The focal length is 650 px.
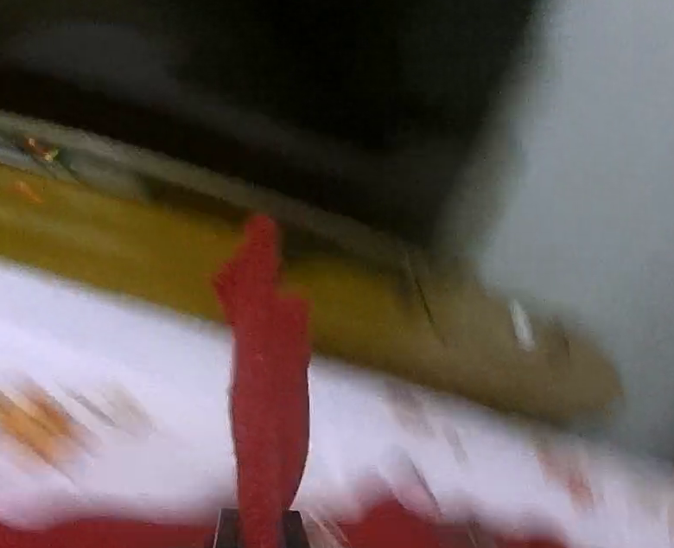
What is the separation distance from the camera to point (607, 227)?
1231mm

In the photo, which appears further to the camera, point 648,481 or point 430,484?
point 648,481

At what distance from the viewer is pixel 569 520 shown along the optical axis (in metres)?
0.383

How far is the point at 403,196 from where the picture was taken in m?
0.872

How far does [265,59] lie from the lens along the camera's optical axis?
775 mm

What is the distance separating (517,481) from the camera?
1.324 ft

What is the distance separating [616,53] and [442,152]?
522 mm

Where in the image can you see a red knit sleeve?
[270,397]

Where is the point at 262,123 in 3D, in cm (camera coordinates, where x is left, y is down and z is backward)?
(9.1, -19.2, -80.9)

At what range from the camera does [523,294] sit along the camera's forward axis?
122.8 cm

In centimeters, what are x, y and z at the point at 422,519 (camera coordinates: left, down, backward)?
(-4.5, 12.3, -31.3)

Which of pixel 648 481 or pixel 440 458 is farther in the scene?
pixel 648 481

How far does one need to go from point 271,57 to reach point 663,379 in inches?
45.94

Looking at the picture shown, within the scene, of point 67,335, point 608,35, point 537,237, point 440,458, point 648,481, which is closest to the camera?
point 67,335

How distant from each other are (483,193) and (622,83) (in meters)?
0.357

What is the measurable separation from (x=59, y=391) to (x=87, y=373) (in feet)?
0.076

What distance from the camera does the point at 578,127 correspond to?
114.4 centimetres

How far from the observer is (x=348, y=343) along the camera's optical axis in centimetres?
72.9
